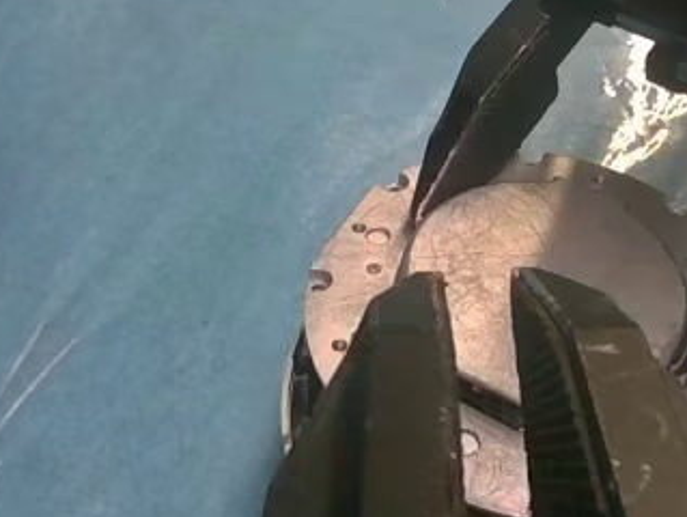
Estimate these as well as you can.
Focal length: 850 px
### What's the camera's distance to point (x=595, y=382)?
0.073 m

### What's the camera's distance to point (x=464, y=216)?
0.171 m

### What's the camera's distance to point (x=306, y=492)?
0.069 m

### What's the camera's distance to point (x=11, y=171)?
0.247 m

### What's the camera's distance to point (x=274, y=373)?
0.205 m

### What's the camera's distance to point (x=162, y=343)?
0.210 m

